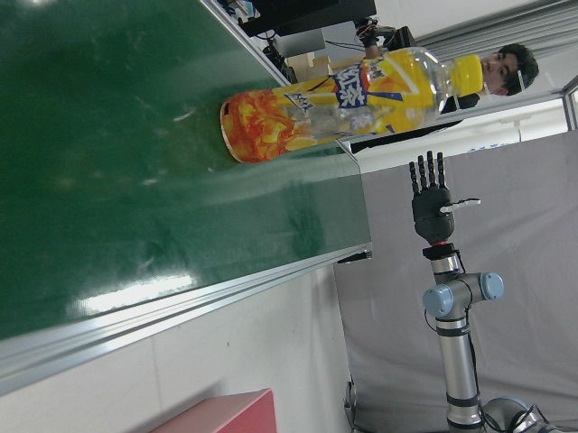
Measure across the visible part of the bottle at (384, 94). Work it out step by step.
Real size: about 21.7 cm
Edge pixels: (225, 139), (480, 68)
Apparent size = sqrt((480 - 225)^2 + (139 - 68)^2) = 265 px
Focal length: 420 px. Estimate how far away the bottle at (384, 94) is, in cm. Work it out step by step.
Depth = focal length * real size / apparent size = 420 * 21.7 / 265 = 34.4 cm
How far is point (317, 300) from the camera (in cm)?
135.1
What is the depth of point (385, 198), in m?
1.608
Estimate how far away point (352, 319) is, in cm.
163.8
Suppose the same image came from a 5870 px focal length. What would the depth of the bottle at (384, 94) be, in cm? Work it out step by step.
Depth = focal length * real size / apparent size = 5870 * 21.7 / 265 = 480.7 cm
